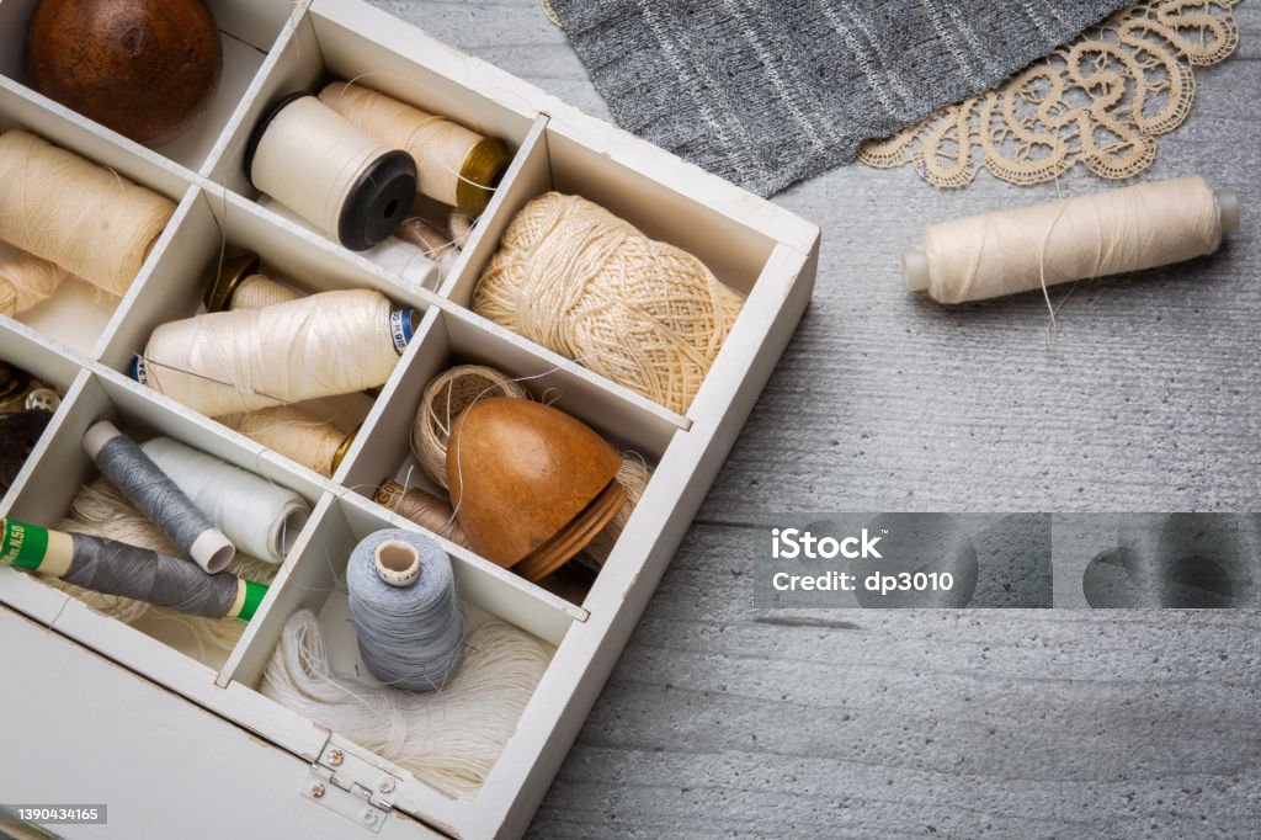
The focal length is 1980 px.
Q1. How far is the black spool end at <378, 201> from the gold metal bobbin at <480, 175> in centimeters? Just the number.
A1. 2.5

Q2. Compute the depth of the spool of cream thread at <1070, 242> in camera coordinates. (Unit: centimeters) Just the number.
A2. 48.3

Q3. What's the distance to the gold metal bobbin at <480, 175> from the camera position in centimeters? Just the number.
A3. 45.7

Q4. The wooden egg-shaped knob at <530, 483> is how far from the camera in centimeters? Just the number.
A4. 42.4

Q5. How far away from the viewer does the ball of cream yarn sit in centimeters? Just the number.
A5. 44.4

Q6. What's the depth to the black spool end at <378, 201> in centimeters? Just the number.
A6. 44.8

